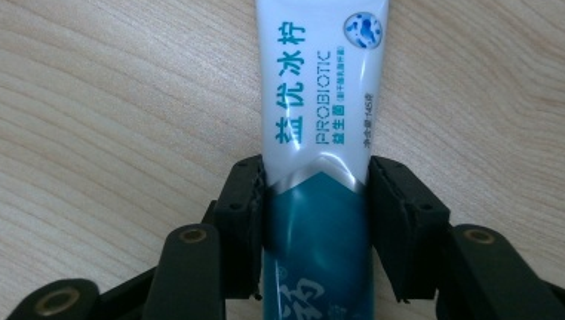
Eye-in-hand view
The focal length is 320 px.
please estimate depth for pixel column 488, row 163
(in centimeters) About 11.0 centimeters
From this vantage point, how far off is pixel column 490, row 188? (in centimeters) About 11.0 centimeters
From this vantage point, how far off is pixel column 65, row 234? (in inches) About 4.5 inches
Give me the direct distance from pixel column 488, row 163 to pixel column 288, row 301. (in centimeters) About 8.4 centimeters
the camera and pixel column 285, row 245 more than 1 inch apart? Yes
